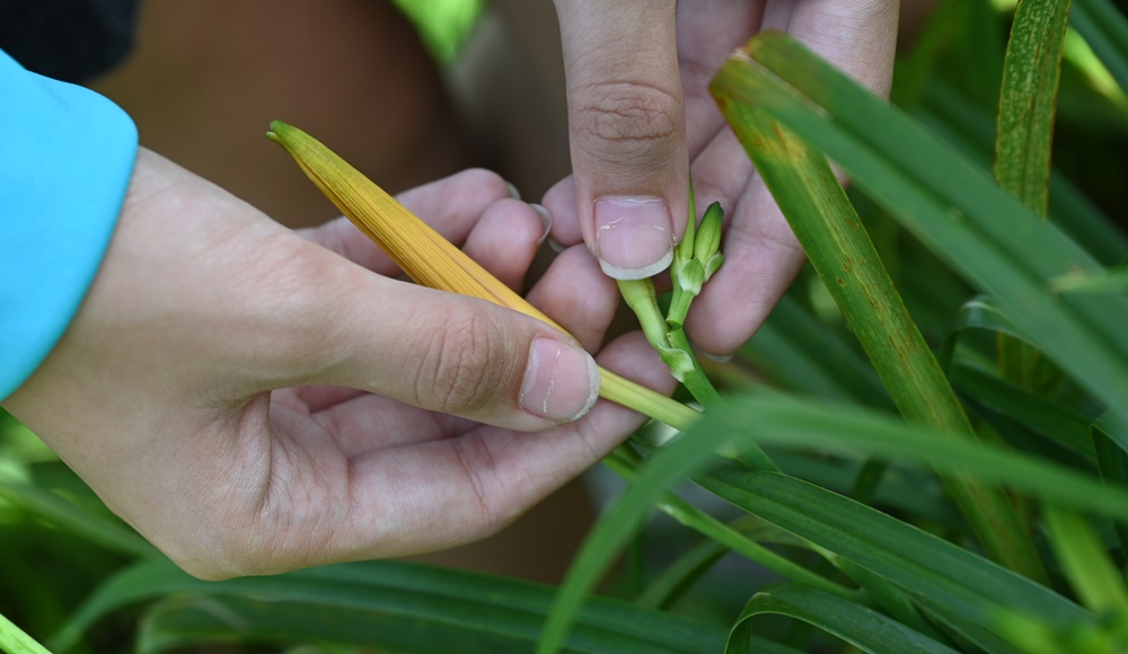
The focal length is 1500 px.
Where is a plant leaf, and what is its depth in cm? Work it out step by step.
Location: (875, 312)
Opposite edges: (722, 73), (1029, 574)
Apparent size = sqrt((1029 - 722)**2 + (574 - 73)**2) = 588 px
True size ~ 11.0 cm
Depth = focal length * true size / apparent size = 1500 * 11.0 / 588 = 28.1 cm
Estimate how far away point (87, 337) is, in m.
0.26
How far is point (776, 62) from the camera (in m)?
0.24
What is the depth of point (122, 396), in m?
0.27
